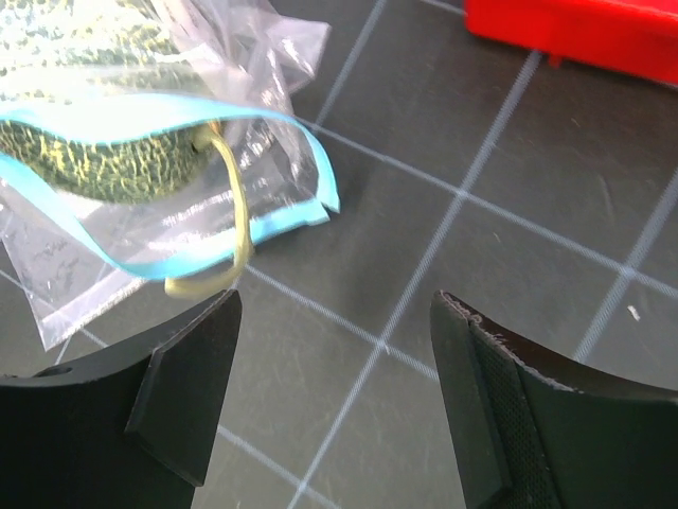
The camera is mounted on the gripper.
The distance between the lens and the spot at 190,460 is 10.2 centimeters.
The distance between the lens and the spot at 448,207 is 26.3 centimeters.
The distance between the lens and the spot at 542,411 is 6.9 centimeters.
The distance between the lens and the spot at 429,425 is 25.7 centimeters.
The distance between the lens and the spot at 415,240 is 26.6 centimeters.
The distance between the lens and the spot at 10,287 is 33.9 centimeters.
